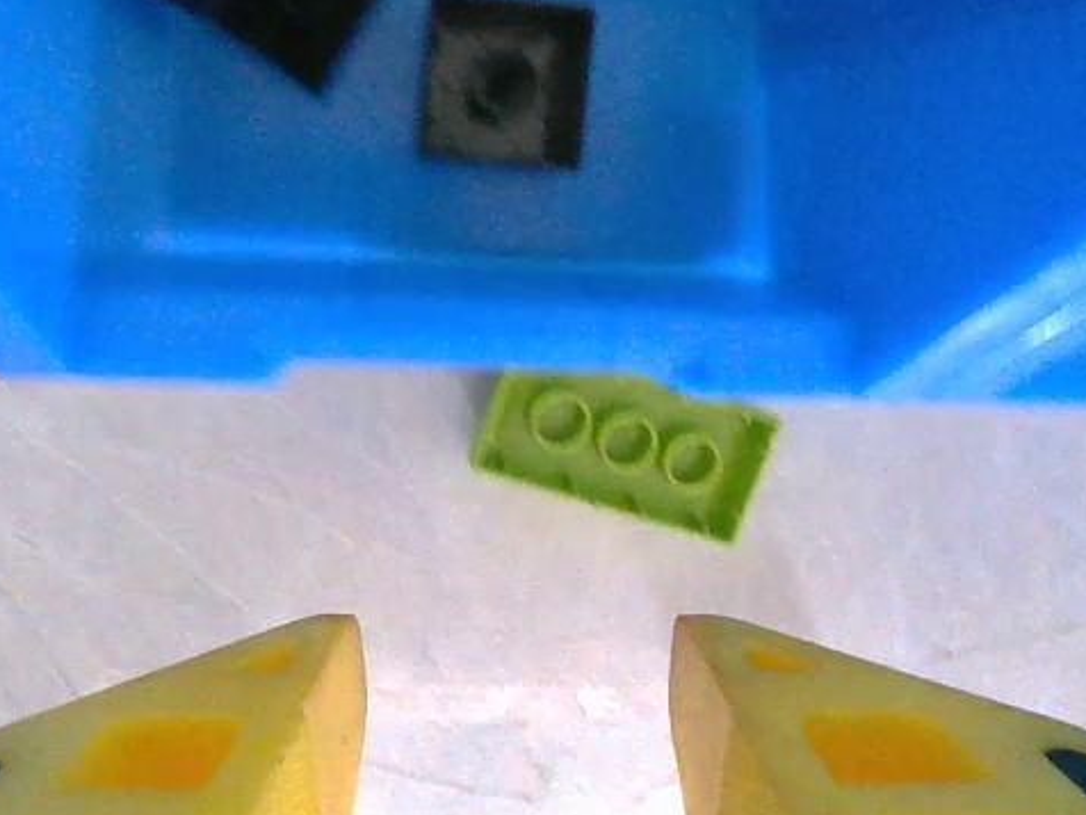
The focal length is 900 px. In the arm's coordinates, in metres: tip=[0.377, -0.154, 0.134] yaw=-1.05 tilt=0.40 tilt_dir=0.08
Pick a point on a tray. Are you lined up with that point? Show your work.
Tray: pixel (432, 323)
Going straight down, the gripper lands at: (425, 434)
Gap right in the picture ≈ -0.003 m
Gap up in the picture ≈ 0.031 m
Picture right, in the arm's axes = (cos(yaw), sin(yaw)) = (cos(-1.05), sin(-1.05)) = (0.498, -0.867)
Picture up, in the arm's axes = (-sin(yaw), cos(yaw)) = (0.867, 0.498)
Move = gap right * picture right + gap up * picture up = -0.003 * (0.498, -0.867) + 0.031 * (0.867, 0.498) = (0.025, 0.018) m
Target = tip + move = (0.377, -0.154) + (0.025, 0.018) = (0.402, -0.136) m
Length of the move = sqrt(0.025^2 + 0.018^2) = 0.031 m
Lined up (within 0.02 m)? 0.031 >= 0.02, so no
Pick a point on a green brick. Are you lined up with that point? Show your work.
Green brick: pixel (626, 453)
Going straight down, the gripper lands at: (425, 434)
Gap right in the picture ≈ 0.044 m
Gap up in the picture ≈ -0.004 m
Picture right, in the arm's axes = (cos(yaw), sin(yaw)) = (cos(-1.05), sin(-1.05)) = (0.498, -0.867)
Picture up, in the arm's axes = (-sin(yaw), cos(yaw)) = (0.867, 0.498)
Move = gap right * picture right + gap up * picture up = 0.044 * (0.498, -0.867) + (-0.004) * (0.867, 0.498) = (0.018, -0.040) m
Target = tip + move = (0.377, -0.154) + (0.018, -0.040) = (0.395, -0.194) m
Length of the move = sqrt(0.018^2 + (-0.040)^2) = 0.044 m
Lined up (within 0.02 m)? 0.044 >= 0.02, so no
